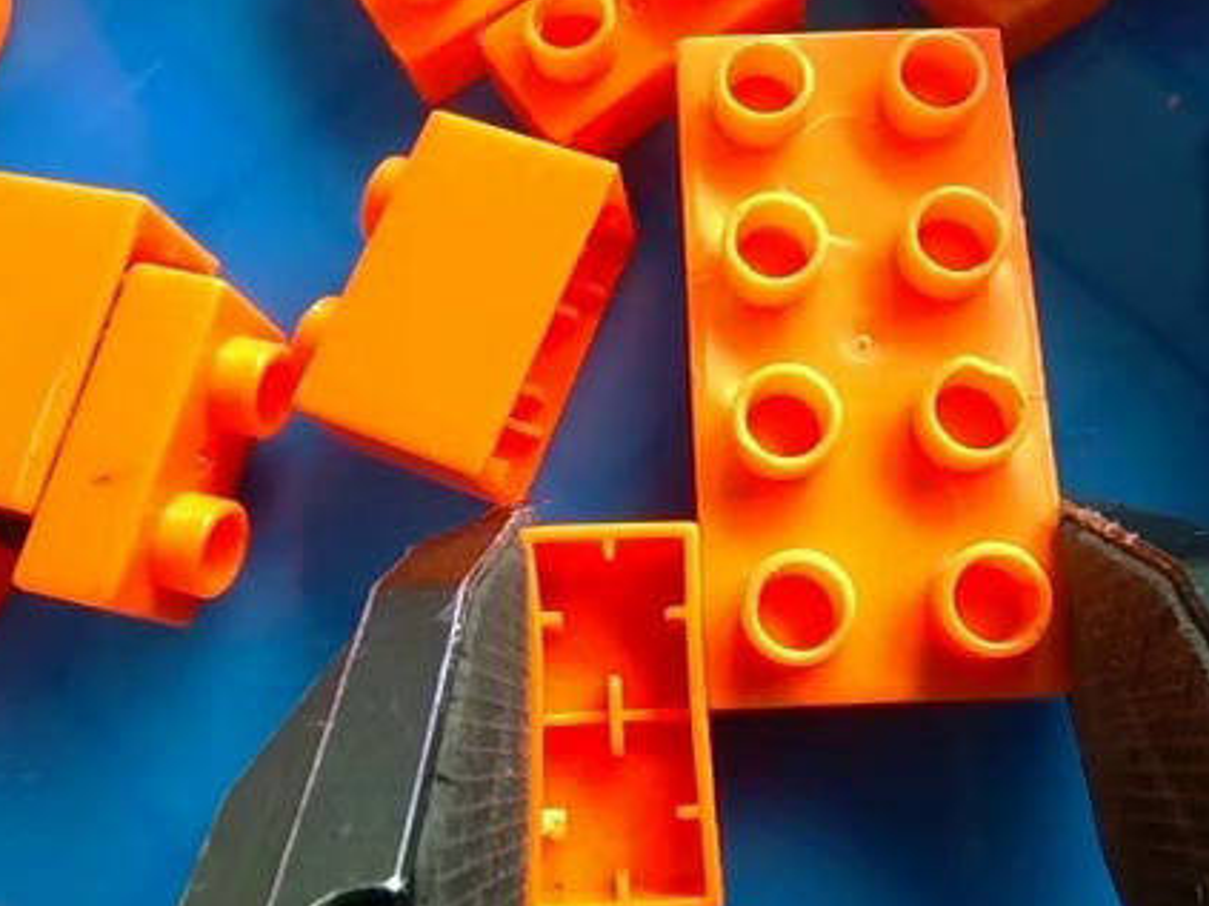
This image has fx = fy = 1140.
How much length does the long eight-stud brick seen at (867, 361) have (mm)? The maximum extent of the long eight-stud brick seen at (867, 361) is roughly 60 mm.
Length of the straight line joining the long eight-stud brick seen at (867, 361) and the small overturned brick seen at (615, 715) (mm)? The vector from the long eight-stud brick seen at (867, 361) to the small overturned brick seen at (615, 715) has a length of 37 mm.
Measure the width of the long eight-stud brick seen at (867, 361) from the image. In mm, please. Measured across, the long eight-stud brick seen at (867, 361) comes to 31 mm.
